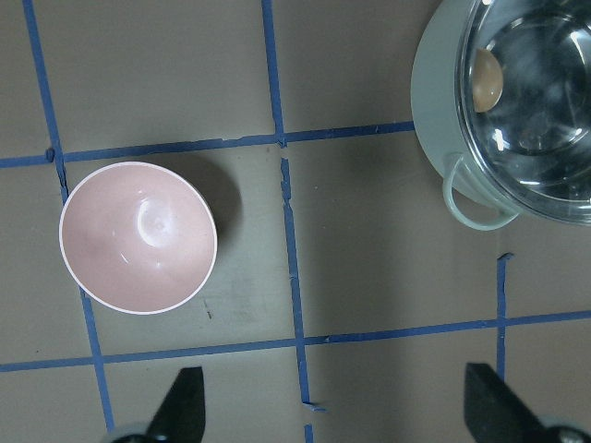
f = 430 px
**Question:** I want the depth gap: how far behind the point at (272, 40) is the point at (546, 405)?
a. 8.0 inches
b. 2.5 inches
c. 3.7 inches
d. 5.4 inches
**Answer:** c. 3.7 inches

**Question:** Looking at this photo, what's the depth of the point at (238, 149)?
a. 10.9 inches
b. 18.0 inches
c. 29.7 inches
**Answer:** b. 18.0 inches

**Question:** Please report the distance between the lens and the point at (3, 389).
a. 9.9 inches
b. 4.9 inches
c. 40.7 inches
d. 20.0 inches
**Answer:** d. 20.0 inches

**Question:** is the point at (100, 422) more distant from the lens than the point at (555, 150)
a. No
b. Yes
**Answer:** b. Yes

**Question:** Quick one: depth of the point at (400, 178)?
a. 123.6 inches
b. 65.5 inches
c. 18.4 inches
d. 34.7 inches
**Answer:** c. 18.4 inches

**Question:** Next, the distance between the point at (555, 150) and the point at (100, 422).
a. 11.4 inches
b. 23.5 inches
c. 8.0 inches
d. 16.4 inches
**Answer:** b. 23.5 inches

